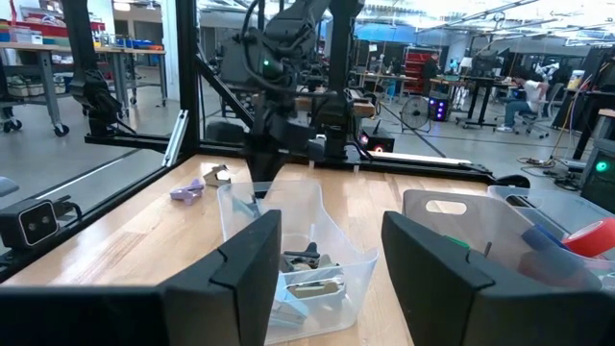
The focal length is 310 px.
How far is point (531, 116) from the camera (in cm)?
438.6
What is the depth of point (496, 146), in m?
3.83
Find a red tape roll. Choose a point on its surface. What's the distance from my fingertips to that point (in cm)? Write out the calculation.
Where the fingertips would meet: at (336, 226), depth ≈ 10.9 cm
Red tape roll: at (590, 241), depth ≈ 42.3 cm
Ahead = object depth − fingertip depth = 42.3 − 10.9 = 31.4 cm
Right of the fingertips ≈ 37.9 cm
Down from the fingertips ≈ 7.5 cm
Straight-line distance = √(ahead² + right² + down²) = √(31.4² + 37.9² + 7.5²) = 49.8 cm
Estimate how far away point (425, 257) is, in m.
0.07
